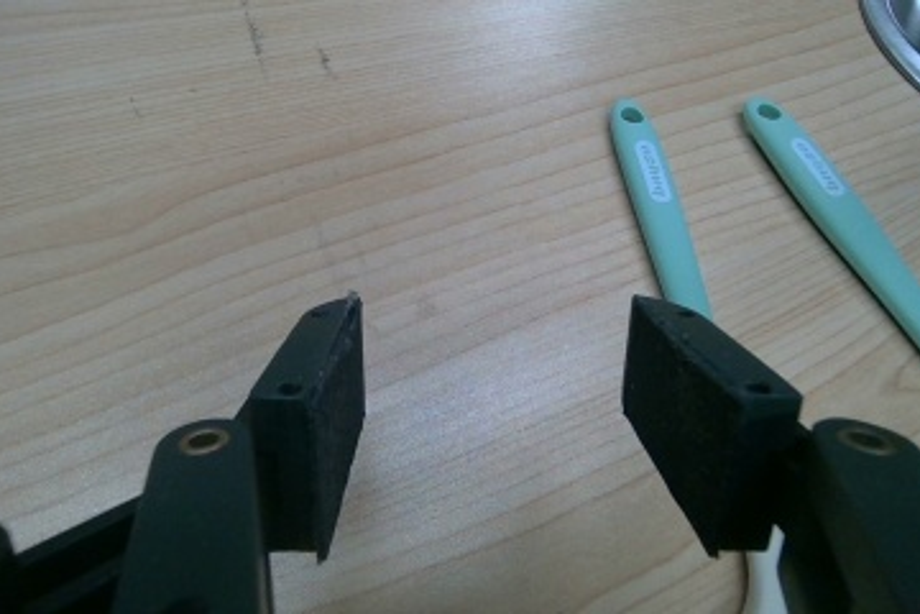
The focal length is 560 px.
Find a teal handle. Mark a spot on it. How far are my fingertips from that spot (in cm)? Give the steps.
Where the fingertips would meet: pixel (488, 338), depth ≈ 11.2 cm
Teal handle: pixel (642, 159), depth ≈ 17.3 cm
Forward = object depth − fingertip depth = 17.3 − 11.2 = 6.1 cm
Right of the fingertips ≈ 5.4 cm
Down from the fingertips ≈ -5.2 cm
Distance = √(forward² + right² + down²) = √(6.1² + 5.4² + (-5.2)²) = 9.7 cm
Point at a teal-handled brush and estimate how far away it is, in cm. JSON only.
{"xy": [826, 198], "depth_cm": 17.2}
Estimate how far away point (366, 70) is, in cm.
18.9
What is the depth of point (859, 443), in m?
0.06
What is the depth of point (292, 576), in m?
0.12
